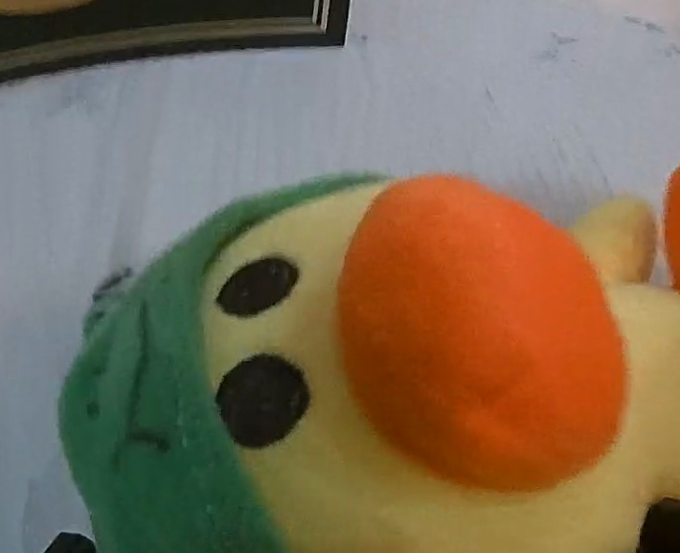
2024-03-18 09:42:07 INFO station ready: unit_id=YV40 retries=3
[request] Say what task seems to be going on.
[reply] Possibly picking up a plush toy
[request] Distance between the point at x=102, y=150 and the yellow plush duck at pixel x=438, y=472 please
[reply] 19.9 cm
[request] Farther one, the point at x=273, y=311 or the point at x=68, y=34?
[reply] the point at x=68, y=34
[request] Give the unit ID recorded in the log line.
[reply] YV40
[request] The point at x=124, y=26 is how far from the camera?
[reply] 24.9 cm
[request] Which is at a greater distance from the camera, the yellow plush duck at pixel x=438, y=472 or the point at x=146, y=159?
[reply] the point at x=146, y=159
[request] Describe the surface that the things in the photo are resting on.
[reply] They are on a pale, bluish-white surface with some dark scuff marks.
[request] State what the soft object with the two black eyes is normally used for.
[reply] It is a plush toy, normally used for play, cuddling or decoration.
